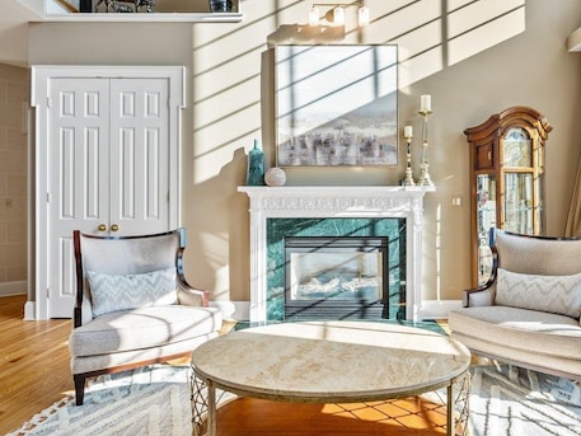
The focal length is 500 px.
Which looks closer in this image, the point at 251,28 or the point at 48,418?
the point at 48,418

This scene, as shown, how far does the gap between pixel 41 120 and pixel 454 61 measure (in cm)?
397

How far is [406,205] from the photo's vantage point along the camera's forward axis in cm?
462

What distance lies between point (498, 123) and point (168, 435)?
3521 millimetres

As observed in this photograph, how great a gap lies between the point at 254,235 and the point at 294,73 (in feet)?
5.20

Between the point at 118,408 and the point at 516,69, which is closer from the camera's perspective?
the point at 118,408

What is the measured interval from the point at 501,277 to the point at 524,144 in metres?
1.67

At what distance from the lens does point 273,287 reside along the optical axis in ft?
15.6

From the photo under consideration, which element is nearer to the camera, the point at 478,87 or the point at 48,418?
the point at 48,418

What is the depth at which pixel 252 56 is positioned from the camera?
487 cm

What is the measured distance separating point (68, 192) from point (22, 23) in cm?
167

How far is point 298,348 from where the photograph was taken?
2.20 m

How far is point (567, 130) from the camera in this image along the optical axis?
4.65 meters

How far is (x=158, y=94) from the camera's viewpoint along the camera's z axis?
16.1 ft

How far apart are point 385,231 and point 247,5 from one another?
254 cm

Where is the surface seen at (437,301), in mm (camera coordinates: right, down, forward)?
(1411, 801, 4735)

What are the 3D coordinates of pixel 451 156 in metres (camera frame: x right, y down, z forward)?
(1.55, -0.58, 4.71)

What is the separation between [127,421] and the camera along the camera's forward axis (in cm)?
260

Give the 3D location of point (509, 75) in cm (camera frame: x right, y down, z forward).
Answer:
(211, -137, 468)

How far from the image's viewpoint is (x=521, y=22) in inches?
184

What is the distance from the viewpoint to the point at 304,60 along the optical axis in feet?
15.7
